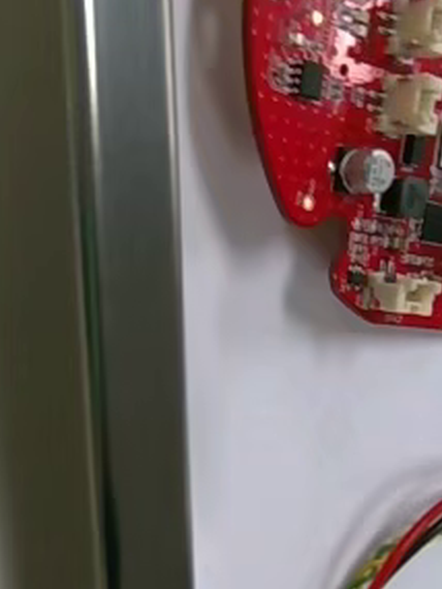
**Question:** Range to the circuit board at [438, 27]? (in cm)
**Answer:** 13.1 cm

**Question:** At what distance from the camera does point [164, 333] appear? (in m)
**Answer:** 0.112 m

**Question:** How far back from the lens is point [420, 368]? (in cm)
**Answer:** 15.3 cm

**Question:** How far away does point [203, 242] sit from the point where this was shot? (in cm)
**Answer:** 13.0 cm

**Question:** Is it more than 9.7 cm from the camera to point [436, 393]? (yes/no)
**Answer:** yes

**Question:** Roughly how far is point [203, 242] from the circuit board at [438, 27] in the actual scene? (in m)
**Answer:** 0.048 m

